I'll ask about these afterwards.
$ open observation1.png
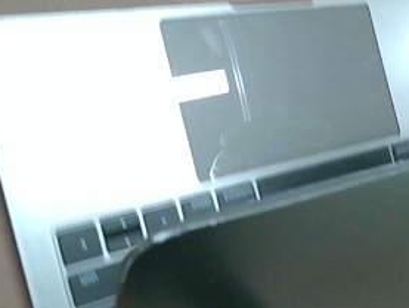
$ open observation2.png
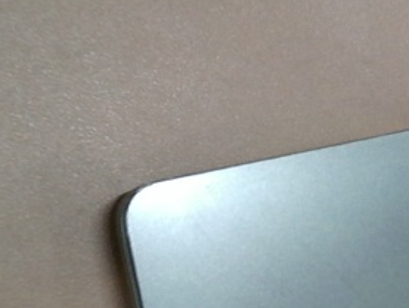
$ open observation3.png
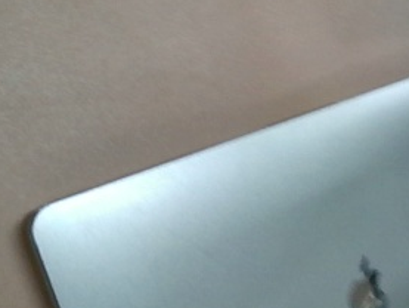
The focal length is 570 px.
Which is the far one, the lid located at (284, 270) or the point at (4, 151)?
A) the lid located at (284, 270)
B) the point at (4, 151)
A)
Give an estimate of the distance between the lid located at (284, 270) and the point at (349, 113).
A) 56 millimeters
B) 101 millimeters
B)
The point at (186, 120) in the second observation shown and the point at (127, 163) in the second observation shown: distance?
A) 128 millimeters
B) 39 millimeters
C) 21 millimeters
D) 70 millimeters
C)
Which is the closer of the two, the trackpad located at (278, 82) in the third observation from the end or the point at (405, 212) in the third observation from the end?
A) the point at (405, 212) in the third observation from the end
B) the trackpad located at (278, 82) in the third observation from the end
A)
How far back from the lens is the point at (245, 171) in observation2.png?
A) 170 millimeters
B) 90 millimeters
A)
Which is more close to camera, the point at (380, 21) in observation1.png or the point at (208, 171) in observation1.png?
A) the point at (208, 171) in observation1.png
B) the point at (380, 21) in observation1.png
A)
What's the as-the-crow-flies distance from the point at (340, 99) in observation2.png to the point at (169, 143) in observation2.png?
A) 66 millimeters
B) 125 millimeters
A)
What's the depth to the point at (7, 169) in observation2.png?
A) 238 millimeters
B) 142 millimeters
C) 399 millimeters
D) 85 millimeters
B)
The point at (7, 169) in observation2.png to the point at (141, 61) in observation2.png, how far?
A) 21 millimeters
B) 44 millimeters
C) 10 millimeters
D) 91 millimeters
B)
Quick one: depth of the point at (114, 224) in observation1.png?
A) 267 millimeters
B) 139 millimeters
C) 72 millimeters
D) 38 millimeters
A)
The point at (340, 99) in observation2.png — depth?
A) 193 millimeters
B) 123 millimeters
A)
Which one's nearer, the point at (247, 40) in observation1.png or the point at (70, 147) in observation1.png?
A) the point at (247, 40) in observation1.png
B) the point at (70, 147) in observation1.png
B)
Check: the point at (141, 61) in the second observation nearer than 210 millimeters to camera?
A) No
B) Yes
B)
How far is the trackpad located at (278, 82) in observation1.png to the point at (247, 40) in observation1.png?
27 millimeters.
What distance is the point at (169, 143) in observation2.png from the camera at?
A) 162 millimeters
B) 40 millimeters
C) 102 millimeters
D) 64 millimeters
A)
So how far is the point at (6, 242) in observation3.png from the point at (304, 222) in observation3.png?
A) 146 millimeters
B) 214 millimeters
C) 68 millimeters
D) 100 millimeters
A)
